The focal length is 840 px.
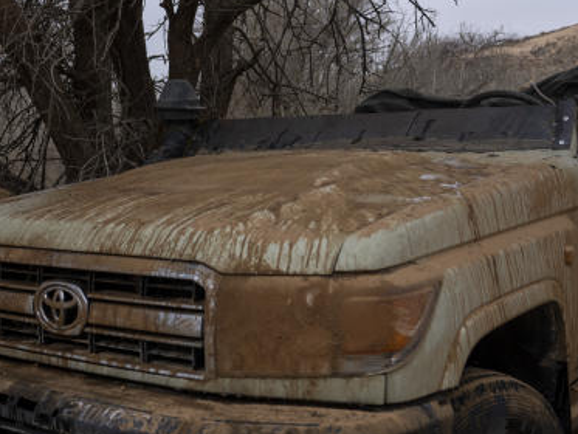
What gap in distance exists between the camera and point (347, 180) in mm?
2730

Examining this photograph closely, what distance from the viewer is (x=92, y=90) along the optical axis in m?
5.28

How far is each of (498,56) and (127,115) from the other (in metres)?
36.2

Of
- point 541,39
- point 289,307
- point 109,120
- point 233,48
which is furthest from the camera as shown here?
point 541,39

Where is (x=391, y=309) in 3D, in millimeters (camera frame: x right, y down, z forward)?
(247, 230, 2106)

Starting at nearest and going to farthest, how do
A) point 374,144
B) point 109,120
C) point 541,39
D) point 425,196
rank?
point 425,196, point 374,144, point 109,120, point 541,39

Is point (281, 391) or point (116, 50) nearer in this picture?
point (281, 391)

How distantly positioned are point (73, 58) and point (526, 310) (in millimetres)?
3607

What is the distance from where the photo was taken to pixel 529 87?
470cm

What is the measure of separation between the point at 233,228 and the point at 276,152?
4.83 feet

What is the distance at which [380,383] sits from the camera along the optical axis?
2089 millimetres

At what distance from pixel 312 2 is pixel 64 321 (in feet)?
16.2

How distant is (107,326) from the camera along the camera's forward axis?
231cm

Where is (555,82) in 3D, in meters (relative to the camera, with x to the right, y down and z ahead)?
(1.42, -0.71, 4.83)

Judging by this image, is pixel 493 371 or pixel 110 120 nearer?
pixel 493 371

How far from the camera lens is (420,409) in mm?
2105

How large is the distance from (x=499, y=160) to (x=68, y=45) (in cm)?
272

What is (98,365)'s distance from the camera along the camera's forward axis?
7.63ft

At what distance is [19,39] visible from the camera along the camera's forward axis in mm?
4273

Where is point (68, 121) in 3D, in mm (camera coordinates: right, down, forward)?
(-1315, -566, 4956)

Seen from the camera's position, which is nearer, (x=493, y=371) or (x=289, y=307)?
(x=289, y=307)

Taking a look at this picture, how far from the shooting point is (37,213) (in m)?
2.68

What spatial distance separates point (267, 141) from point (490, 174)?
4.63 ft
